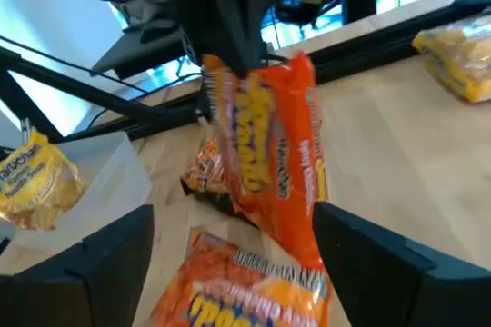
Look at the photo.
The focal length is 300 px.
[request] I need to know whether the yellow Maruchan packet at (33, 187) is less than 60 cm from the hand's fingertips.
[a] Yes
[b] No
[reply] [a] Yes
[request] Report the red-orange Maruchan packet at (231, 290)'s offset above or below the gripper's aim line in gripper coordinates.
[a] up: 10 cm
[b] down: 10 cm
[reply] [b] down: 10 cm
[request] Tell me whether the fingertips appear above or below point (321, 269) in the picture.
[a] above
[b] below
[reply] [a] above
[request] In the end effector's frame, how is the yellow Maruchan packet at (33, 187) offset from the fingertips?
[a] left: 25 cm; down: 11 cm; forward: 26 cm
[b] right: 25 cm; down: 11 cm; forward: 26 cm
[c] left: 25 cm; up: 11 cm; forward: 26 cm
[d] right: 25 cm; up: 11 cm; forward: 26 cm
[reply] [a] left: 25 cm; down: 11 cm; forward: 26 cm
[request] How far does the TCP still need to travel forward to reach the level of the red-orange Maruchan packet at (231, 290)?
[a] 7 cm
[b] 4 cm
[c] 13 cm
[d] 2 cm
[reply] [a] 7 cm
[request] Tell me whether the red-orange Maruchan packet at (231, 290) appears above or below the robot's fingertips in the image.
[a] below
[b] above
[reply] [a] below
